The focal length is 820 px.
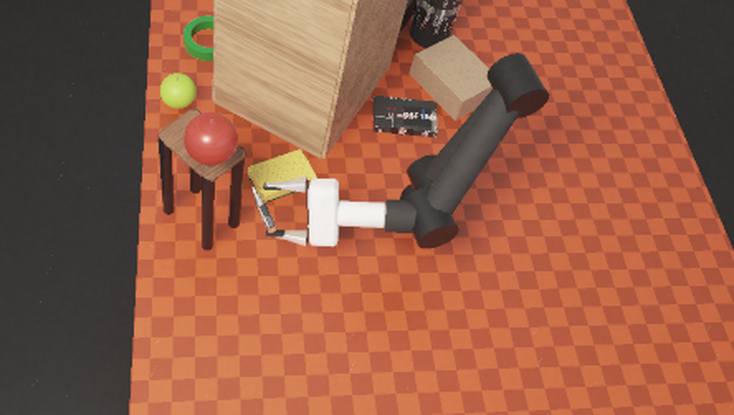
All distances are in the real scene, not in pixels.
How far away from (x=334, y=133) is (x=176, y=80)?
1.054 ft

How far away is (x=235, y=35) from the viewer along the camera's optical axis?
1418mm

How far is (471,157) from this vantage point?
1291 millimetres

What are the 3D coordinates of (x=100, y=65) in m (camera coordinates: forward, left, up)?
(2.578, 0.863, 0.458)

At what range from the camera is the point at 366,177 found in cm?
156.8

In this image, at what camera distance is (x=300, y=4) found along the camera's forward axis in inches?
50.60

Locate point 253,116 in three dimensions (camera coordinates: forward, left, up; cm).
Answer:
(157.5, 21.9, 17.6)

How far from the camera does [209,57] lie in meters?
1.649

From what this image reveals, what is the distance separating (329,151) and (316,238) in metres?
0.288

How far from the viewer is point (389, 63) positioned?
1.705 m

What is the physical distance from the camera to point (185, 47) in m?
1.658

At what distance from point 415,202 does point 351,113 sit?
34.4cm

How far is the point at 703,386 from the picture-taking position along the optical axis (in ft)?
4.772

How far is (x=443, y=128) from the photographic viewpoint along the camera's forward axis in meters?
1.664

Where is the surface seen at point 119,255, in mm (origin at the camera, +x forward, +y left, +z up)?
(2239, 681, -133)
